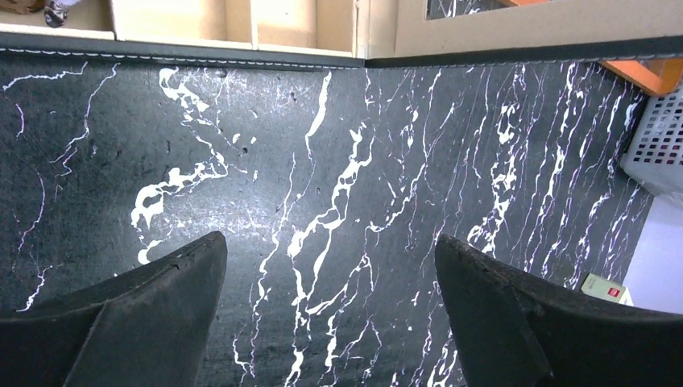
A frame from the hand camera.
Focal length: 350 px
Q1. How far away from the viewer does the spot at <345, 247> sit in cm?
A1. 29.2 cm

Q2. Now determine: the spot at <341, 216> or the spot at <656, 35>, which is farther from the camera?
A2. the spot at <341, 216>

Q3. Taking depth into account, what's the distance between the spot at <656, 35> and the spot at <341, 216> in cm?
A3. 20.9 cm

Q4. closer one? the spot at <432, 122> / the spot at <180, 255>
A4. the spot at <180, 255>

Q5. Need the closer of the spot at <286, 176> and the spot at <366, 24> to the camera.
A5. the spot at <366, 24>

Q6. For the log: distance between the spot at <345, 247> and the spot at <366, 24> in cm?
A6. 17.0 cm

